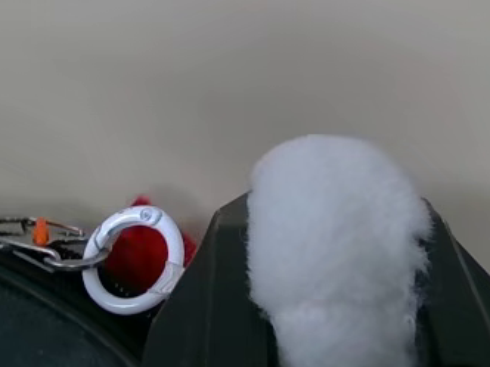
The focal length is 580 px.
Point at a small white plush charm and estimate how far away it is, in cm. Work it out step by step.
Location: (341, 220)
Endpoints: (264, 312), (413, 322)
Size in pixels = sqrt((413 - 264)**2 + (322 - 312)**2) = 149 px
Real size ~ 1.6 cm
Depth = focal length * real size / size in pixels = 580 * 1.6 / 149 = 6.2 cm
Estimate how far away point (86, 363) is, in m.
0.112
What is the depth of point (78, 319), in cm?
11.3
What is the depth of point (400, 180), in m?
0.075
